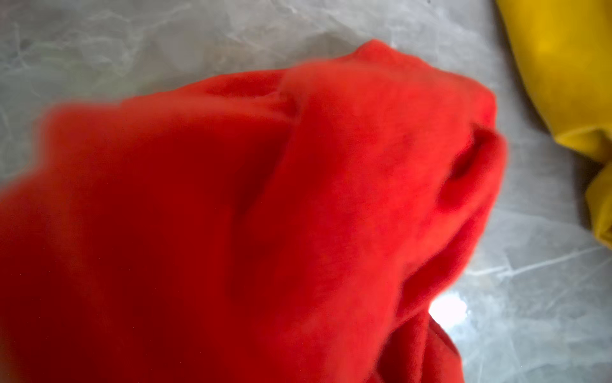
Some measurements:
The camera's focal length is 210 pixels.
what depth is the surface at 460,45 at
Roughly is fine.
11 cm
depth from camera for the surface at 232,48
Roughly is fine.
10 cm
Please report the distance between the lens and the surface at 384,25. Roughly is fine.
11 cm
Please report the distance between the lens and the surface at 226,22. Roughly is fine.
10 cm
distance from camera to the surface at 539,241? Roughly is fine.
11 cm
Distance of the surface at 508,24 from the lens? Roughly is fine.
10 cm
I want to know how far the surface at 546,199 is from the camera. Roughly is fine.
11 cm
